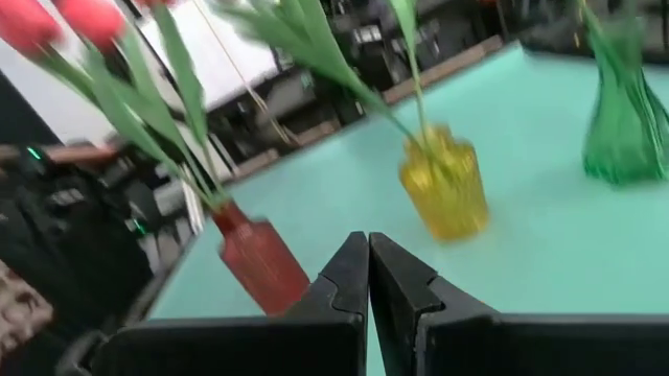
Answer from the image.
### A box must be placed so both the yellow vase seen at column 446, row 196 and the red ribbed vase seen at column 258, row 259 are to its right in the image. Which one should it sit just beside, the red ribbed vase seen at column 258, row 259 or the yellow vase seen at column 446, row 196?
the red ribbed vase

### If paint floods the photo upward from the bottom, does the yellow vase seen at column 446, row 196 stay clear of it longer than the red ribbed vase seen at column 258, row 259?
yes

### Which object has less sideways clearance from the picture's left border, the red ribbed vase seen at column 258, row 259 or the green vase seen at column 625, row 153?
the red ribbed vase

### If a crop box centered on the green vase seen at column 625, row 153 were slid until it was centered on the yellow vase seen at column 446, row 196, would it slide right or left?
left

